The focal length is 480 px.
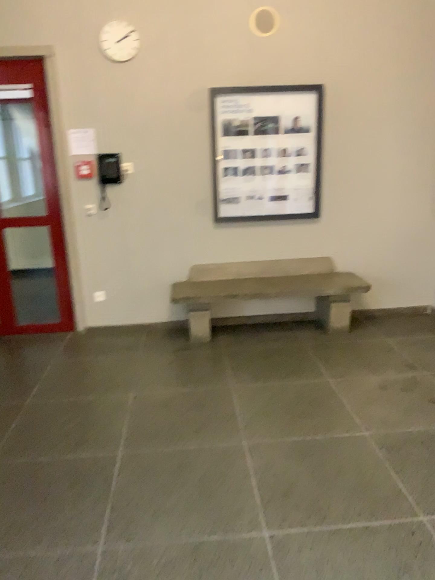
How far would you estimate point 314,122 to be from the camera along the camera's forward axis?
13.8ft

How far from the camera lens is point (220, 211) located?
14.2ft

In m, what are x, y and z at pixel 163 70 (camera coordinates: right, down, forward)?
(-0.44, -1.78, 4.02)

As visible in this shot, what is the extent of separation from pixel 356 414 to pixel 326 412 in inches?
6.9

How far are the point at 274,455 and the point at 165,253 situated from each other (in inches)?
91.4

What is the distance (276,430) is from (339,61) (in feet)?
10.3

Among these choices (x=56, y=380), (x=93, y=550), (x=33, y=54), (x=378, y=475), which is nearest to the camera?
(x=93, y=550)

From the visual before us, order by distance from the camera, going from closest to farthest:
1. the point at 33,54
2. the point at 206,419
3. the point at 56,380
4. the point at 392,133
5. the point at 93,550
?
1. the point at 93,550
2. the point at 206,419
3. the point at 56,380
4. the point at 33,54
5. the point at 392,133

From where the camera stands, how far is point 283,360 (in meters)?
3.80

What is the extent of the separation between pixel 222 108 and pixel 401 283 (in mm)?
2342

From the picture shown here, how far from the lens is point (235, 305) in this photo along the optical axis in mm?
4371

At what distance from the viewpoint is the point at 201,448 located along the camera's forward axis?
266cm

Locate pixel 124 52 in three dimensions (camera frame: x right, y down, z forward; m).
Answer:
(-0.75, -1.90, 3.96)

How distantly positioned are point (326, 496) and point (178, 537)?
2.31 ft

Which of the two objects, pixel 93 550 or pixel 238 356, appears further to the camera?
pixel 238 356

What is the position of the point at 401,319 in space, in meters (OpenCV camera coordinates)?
(1.72, 0.33, 4.51)

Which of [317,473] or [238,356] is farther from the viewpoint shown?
[238,356]

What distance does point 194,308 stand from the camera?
13.7ft

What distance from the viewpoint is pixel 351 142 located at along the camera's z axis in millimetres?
4301

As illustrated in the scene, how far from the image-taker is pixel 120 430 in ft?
9.41

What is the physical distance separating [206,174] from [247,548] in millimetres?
3085

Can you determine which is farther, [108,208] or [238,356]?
[108,208]

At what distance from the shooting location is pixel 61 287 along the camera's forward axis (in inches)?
174
